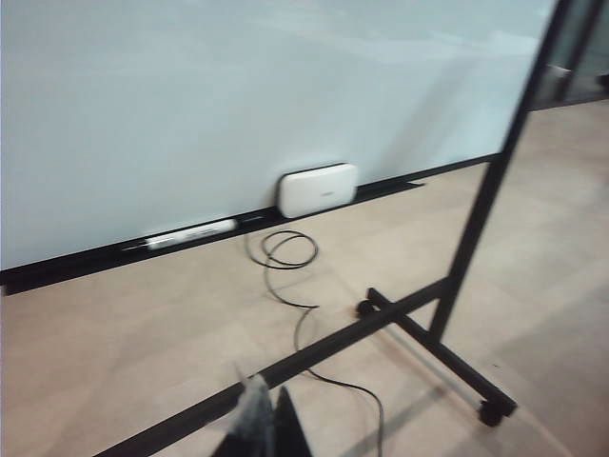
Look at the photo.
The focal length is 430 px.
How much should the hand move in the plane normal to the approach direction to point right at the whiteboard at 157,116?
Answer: 15.3 cm left, 3.4 cm down
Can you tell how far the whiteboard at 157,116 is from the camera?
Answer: Approximately 44.2 cm
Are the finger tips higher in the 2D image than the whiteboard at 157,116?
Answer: No
